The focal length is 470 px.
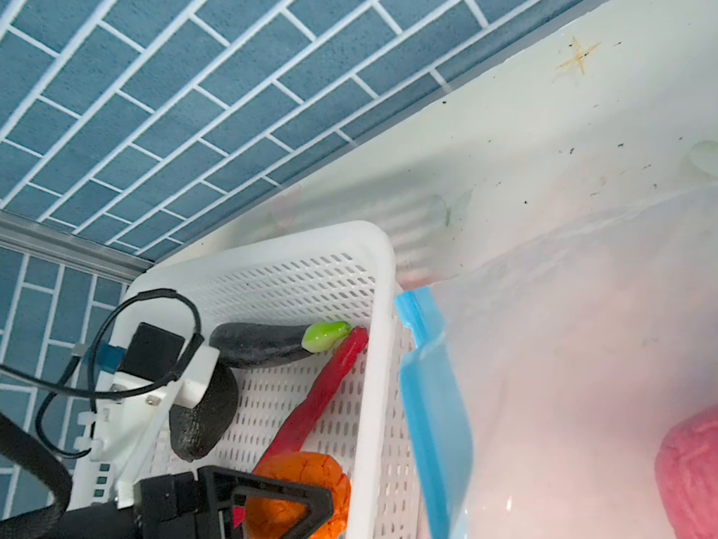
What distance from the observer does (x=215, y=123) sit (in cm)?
53.6

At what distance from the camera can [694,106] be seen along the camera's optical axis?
28.2 centimetres

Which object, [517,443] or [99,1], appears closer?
[517,443]

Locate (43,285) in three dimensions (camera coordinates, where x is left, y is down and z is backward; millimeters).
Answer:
(415, 24, -715)

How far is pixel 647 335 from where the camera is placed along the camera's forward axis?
0.258 metres

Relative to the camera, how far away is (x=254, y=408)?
1.610 ft

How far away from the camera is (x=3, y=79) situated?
1.635ft

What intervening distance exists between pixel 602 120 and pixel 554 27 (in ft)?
0.337

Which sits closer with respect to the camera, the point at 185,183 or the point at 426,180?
the point at 426,180

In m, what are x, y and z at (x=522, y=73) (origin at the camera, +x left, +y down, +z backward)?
(-0.137, -0.150, -0.386)

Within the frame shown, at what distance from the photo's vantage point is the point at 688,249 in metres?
0.257

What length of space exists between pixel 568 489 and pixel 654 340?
0.321 feet

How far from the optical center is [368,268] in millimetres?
329

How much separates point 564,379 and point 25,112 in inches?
21.89

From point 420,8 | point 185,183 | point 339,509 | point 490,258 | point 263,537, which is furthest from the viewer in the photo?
point 185,183

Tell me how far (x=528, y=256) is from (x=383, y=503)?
0.604 ft

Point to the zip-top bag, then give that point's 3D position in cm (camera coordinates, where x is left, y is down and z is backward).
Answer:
(696, 338), at (-19.0, 3.6, -24.0)

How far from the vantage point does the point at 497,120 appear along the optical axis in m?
0.390
